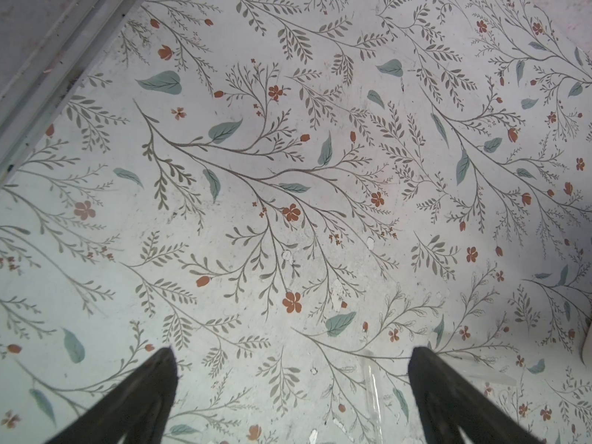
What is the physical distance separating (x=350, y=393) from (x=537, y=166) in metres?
0.337

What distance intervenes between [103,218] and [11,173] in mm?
68

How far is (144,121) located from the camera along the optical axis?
8.07 inches

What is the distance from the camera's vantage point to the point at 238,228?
21.8 centimetres

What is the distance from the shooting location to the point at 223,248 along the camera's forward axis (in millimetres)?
214

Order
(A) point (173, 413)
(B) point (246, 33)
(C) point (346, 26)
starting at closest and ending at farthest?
(A) point (173, 413) → (B) point (246, 33) → (C) point (346, 26)

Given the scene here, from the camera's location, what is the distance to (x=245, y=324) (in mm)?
215

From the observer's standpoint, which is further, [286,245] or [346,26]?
[346,26]

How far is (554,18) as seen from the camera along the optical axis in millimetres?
330

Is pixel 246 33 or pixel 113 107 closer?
pixel 113 107

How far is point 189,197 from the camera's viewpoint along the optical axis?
210 millimetres

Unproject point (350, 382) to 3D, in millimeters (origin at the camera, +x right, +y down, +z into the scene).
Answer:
(51, 141, 235)

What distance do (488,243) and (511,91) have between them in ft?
0.595

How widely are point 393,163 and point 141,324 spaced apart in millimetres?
266

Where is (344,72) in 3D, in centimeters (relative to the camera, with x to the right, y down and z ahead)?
(4.9, -14.2, 25.1)

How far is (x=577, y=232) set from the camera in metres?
0.316

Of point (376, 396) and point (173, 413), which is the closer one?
point (173, 413)

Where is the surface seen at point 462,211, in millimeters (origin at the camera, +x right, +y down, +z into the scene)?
(185, -12, 276)

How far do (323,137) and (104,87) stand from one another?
187 millimetres

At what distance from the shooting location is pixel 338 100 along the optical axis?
0.248 m

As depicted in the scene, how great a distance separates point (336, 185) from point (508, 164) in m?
0.226

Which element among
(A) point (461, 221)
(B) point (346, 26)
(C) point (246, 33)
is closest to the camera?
(C) point (246, 33)

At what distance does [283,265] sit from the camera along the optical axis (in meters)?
0.226
